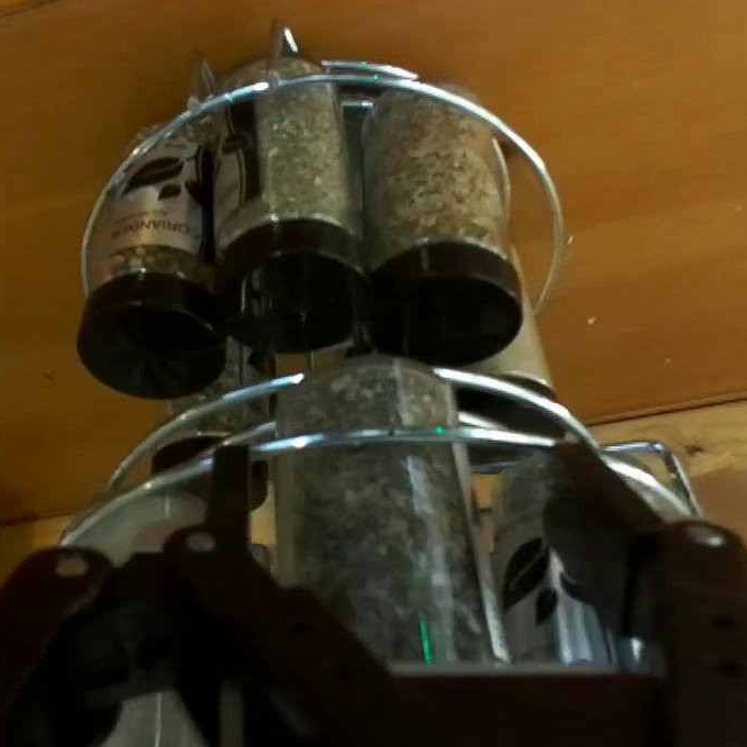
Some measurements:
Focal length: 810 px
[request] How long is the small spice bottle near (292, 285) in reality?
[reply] It's about 3.2 inches long.
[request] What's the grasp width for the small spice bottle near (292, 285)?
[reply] 1.6 inches, roughly.
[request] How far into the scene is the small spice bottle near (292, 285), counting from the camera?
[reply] Its depth is about 8.7 inches.
